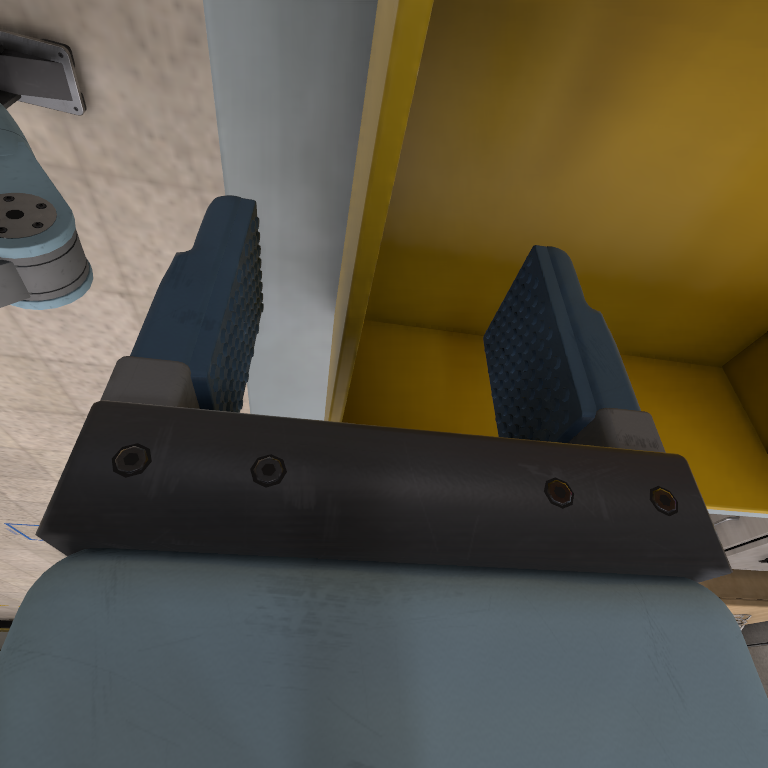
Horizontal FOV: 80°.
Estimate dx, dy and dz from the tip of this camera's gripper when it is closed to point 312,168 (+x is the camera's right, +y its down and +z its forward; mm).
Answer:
(-25, -42, 23)

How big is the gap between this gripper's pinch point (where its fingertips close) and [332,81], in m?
0.06

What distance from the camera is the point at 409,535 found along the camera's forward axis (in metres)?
0.06

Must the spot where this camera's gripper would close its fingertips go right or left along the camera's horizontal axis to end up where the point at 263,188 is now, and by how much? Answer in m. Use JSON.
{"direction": "left", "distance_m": 0.043}

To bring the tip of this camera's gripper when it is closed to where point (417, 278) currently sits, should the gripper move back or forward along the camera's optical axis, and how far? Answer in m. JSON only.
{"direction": "forward", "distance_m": 0.057}

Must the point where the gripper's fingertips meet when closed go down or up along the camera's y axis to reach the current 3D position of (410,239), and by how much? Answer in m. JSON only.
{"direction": "up", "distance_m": 0.024}

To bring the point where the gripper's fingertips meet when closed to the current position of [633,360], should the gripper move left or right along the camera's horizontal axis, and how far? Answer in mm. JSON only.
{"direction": "right", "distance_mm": 121}

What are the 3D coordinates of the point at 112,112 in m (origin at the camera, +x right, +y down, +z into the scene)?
(-0.573, -0.573, 0.958)

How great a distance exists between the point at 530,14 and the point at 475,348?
12.0cm

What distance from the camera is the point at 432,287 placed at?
0.618ft

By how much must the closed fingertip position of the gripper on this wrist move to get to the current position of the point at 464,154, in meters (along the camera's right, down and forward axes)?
(0.024, -0.043, 0.015)

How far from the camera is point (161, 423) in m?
0.06

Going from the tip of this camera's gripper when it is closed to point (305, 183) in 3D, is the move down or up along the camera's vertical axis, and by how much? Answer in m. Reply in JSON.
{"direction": "up", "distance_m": 0.039}

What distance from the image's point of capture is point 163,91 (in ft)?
3.03

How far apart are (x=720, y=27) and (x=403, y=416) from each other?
14.4 centimetres

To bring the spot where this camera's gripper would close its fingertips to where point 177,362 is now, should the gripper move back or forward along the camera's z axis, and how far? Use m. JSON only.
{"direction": "back", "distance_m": 0.052}

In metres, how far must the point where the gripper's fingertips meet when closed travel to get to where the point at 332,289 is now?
0.07

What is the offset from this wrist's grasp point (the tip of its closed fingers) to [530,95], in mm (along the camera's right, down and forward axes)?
(41, -52, 1)

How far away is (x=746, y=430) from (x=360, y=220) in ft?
0.72

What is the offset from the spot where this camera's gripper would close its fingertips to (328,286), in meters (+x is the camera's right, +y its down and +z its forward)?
(-0.025, -0.012, 0.066)
